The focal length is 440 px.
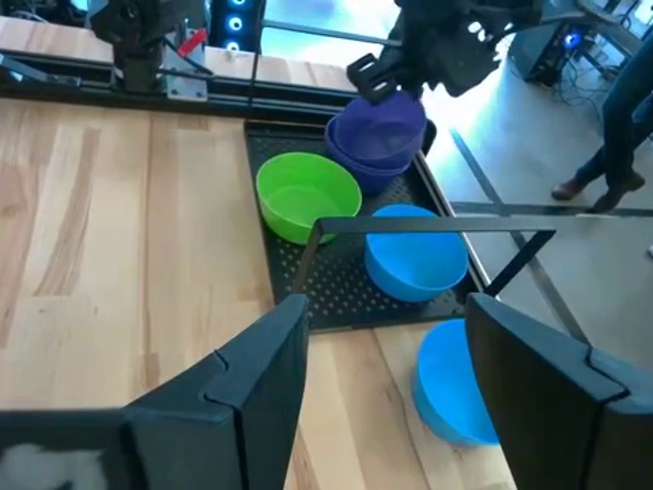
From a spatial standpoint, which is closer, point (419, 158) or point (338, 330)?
point (338, 330)

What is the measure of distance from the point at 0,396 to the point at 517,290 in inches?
68.37

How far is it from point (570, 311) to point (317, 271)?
1.64 m

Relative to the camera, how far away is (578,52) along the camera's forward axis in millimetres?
3198

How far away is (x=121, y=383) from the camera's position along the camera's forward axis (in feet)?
1.20

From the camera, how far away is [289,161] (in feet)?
1.72

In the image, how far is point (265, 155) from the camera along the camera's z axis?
586mm

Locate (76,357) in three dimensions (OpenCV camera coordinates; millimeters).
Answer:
(-202, 91, 370)

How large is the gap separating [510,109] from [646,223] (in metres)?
1.08

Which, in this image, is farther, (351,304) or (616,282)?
(616,282)

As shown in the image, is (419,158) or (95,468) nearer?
(95,468)

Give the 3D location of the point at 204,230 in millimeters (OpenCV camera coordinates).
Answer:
(-130, -16, 486)

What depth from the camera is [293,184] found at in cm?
54.3

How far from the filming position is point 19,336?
37.0 cm

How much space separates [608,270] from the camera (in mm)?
1987

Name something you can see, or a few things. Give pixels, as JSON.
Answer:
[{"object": "tray", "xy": [290, 278]}]

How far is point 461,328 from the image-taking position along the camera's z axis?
1.415ft

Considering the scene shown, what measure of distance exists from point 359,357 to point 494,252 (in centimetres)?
157.2
